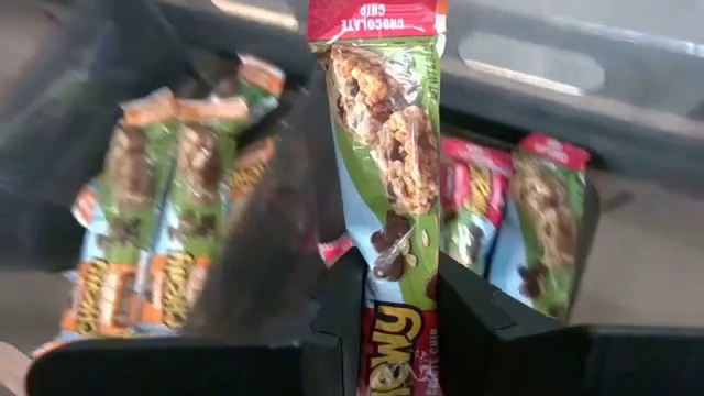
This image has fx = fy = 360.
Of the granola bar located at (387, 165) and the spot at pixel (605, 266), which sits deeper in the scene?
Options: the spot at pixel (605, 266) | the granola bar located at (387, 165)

the spot at pixel (605, 266)

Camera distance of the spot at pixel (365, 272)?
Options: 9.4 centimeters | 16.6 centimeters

9.4 centimeters

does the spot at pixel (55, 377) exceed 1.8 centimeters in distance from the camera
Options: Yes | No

Yes

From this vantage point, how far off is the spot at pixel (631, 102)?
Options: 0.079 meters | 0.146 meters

0.146 meters

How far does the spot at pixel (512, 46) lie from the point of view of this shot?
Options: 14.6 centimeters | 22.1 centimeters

14.6 centimeters

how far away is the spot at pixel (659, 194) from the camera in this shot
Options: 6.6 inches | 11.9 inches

6.6 inches

